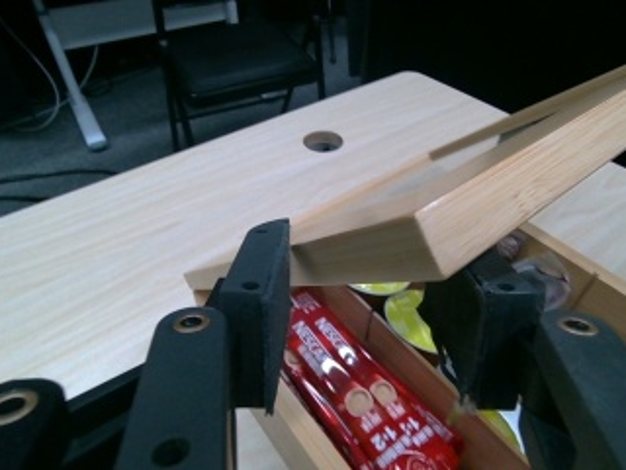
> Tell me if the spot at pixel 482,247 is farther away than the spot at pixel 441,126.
nope
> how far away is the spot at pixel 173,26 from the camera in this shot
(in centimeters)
Around 184.4 cm.
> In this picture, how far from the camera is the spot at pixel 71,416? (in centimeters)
That's 6.1 cm.
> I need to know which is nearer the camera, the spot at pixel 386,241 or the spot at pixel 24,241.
The spot at pixel 386,241 sits closer.
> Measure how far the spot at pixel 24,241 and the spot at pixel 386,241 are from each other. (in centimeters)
About 43.3 cm apart.
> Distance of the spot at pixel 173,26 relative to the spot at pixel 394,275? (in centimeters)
Approximately 207.8 cm.
